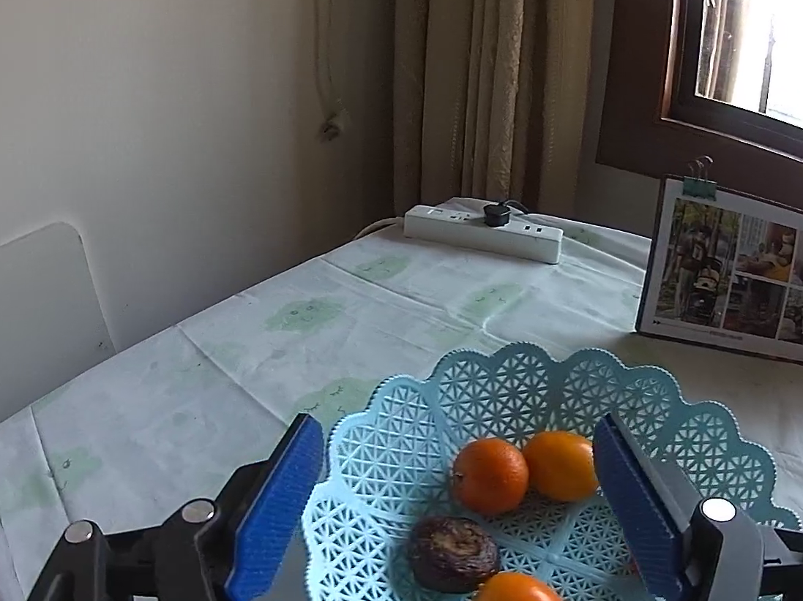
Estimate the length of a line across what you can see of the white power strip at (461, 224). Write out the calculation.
Physical size ≈ 18.6 cm
Edge pixels: (405, 214), (561, 244)
Size in pixels = sqrt((561 - 405)^2 + (244 - 214)^2) = 159 px
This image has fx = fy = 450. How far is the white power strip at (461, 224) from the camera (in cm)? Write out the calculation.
Depth = focal length * physical size / size in pixels = 450 * 18.6 / 159 = 52.6 cm
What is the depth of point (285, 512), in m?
0.085
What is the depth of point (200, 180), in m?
0.584
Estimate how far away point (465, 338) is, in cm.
35.9
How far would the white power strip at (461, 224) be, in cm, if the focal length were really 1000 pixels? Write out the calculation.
Depth = focal length * physical size / size in pixels = 1000 * 18.6 / 159 = 117.0 cm
